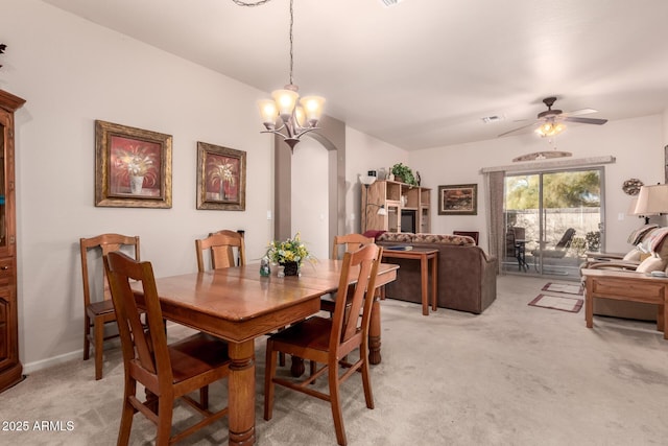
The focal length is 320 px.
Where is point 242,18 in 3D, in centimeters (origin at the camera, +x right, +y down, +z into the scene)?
(-74, -166, 263)

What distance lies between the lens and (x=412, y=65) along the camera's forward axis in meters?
3.42

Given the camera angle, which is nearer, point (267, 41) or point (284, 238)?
point (267, 41)

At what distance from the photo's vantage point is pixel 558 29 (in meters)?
2.76

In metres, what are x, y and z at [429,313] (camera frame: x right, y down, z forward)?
(1.11, 1.06, 3.77)

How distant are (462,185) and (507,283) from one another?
2304 mm

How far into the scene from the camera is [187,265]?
3.37 m

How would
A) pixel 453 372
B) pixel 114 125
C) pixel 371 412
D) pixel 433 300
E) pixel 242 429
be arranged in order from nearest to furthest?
1. pixel 242 429
2. pixel 371 412
3. pixel 453 372
4. pixel 114 125
5. pixel 433 300

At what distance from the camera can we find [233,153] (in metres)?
3.73

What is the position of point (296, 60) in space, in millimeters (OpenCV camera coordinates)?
(-379, -1664, 3301)

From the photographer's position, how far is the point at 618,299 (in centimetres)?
319

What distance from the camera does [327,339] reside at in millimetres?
1767

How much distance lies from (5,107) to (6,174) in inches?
17.2

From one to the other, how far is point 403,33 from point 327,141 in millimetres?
2416

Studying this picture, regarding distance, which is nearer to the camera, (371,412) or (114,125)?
(371,412)

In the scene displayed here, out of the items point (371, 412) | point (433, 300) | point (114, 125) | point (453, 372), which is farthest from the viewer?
point (433, 300)

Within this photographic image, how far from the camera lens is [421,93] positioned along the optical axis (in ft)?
13.7

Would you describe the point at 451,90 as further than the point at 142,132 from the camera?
Yes

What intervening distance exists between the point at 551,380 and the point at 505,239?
4.76 m

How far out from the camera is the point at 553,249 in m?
6.09

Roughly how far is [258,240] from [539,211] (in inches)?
210

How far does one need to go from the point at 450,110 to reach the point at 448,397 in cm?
407

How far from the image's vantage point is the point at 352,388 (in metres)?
2.09
